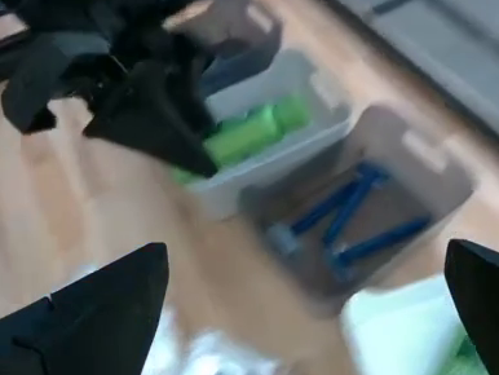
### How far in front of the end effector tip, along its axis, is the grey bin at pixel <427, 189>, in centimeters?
33.7 centimeters

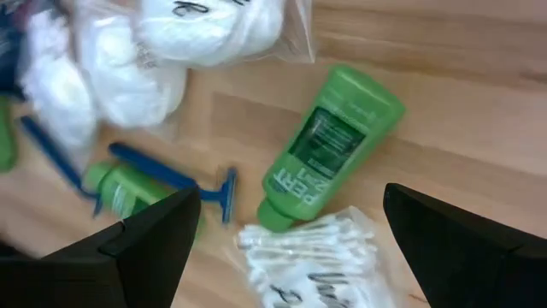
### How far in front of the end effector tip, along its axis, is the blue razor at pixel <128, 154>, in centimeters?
10.5 centimeters

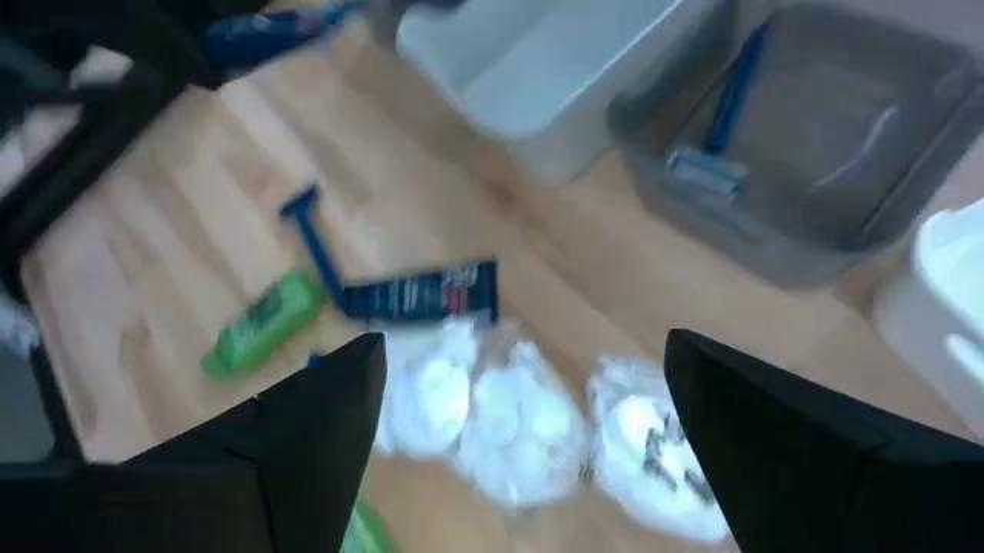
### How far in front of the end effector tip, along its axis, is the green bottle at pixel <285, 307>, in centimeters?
22.4 centimeters

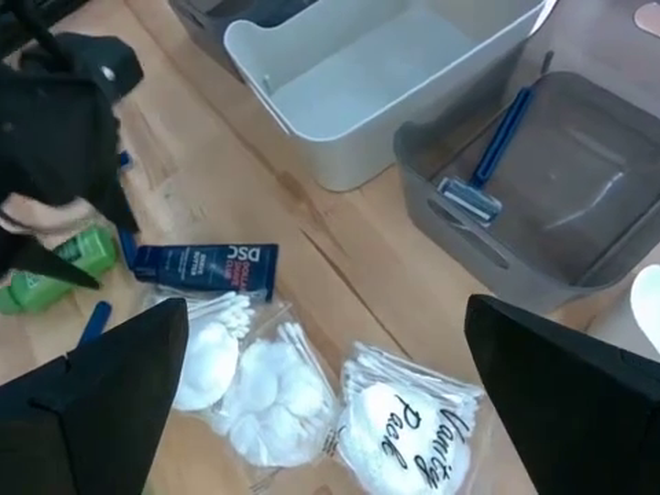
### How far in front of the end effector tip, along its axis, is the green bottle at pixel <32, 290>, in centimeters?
21.2 centimeters

